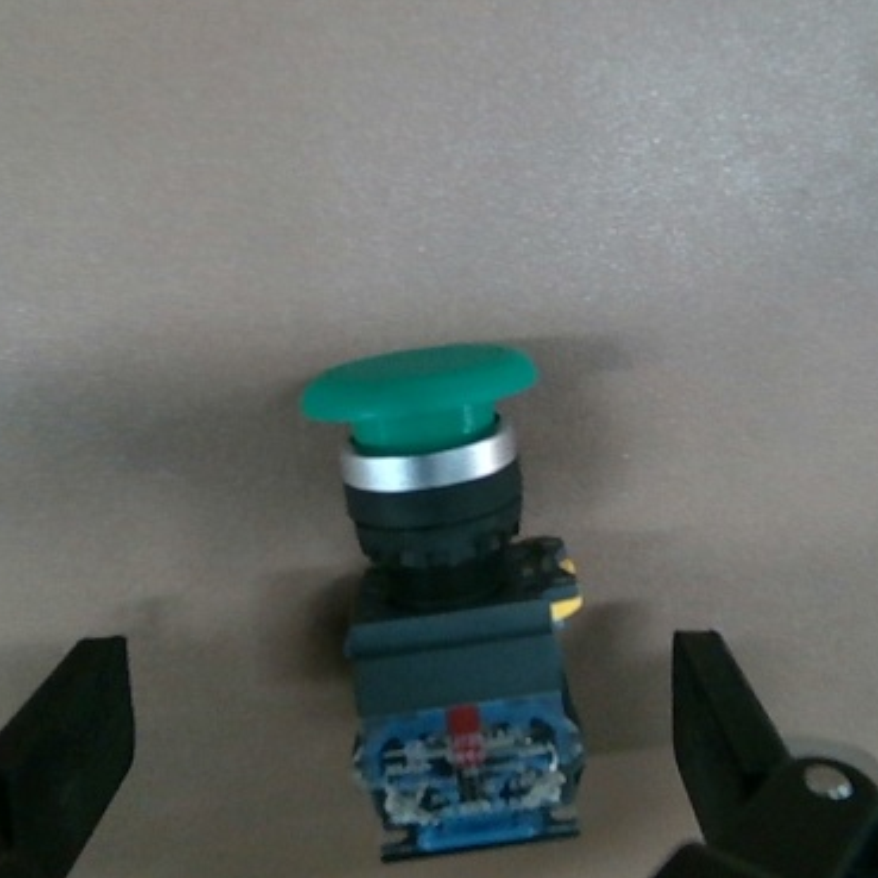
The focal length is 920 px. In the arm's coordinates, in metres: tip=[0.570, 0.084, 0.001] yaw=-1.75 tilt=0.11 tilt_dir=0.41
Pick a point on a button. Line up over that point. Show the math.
Button: pixel (439, 553)
Spot straight below the gripper: (402, 650)
Gap right in the picture ≈ 0.009 m
Gap up in the picture ≈ 0.025 m
Picture right, in the arm's axes = (cos(yaw), sin(yaw)) = (cos(-1.75), sin(-1.75)) = (-0.178, -0.984)
Picture up, in the arm's axes = (-sin(yaw), cos(yaw)) = (0.984, -0.178)
Move = gap right × picture right + gap up × picture up = 0.009 × (-0.178, -0.984) + 0.025 × (0.984, -0.178) = (0.023, -0.013) m
New position = tip + move = (0.570, 0.084) + (0.023, -0.013) = (0.593, 0.071) m
Distance to move = √(0.023² + (-0.013)²) = 0.026 m
Lined up already (within 0.02 m)? 0.026 ≥ 0.02, so no
